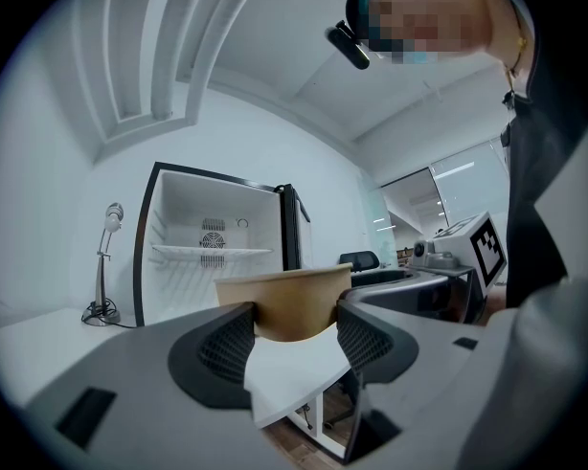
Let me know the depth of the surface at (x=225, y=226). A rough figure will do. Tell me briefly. It's about 568 millimeters away.
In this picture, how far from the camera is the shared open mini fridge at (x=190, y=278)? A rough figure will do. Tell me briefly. Approximately 448 millimeters.
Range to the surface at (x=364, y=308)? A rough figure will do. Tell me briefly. It's about 72 millimeters away.
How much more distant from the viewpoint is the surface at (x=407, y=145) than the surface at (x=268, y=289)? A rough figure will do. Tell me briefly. It's 1769 millimeters deeper.
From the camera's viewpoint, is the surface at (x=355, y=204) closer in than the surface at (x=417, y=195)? Yes
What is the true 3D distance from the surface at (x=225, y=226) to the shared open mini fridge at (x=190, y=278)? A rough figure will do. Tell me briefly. Straight line: 247 millimeters.
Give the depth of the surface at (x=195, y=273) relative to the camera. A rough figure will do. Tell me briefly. I'd say 465 millimeters.
